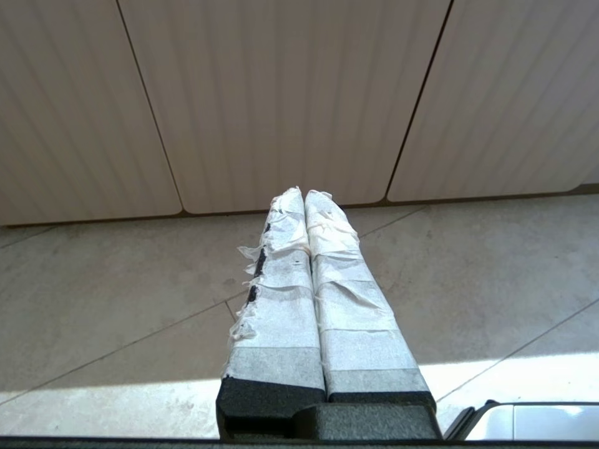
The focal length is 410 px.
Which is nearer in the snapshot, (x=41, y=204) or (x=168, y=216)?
(x=41, y=204)

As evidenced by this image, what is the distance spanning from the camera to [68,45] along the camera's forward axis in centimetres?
51.6

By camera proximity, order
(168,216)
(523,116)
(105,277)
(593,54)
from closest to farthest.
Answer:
(593,54) → (523,116) → (105,277) → (168,216)

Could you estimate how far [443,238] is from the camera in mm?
903

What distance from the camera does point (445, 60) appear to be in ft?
2.02

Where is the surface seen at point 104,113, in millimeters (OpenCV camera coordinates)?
(-302, -172, 609)

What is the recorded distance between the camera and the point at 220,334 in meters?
0.75

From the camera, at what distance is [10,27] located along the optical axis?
487 mm

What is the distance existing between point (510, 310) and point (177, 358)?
639mm

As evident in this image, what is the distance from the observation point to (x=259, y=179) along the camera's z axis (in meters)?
0.79

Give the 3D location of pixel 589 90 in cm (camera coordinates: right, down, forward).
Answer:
(47.2, -21.9, 69.6)

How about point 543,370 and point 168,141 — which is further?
point 543,370

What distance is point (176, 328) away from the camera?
0.75 metres

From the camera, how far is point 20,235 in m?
0.85

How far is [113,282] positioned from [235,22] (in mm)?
556

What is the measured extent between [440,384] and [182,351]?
0.46m

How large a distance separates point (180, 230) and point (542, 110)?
725mm

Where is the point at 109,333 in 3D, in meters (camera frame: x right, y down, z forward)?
(-0.358, 0.206, 0.736)

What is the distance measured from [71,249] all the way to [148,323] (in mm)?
256

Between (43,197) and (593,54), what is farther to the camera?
(43,197)

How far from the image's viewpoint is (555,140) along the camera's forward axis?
31.04 inches

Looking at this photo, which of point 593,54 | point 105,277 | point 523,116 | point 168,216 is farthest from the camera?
point 168,216

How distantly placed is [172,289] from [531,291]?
0.72 m
